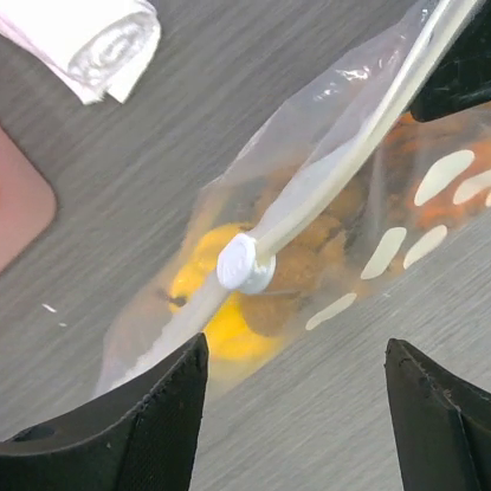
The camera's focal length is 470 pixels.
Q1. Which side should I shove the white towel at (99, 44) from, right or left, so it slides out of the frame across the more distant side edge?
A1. Left

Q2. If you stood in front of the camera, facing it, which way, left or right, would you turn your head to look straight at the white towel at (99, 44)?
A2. Right

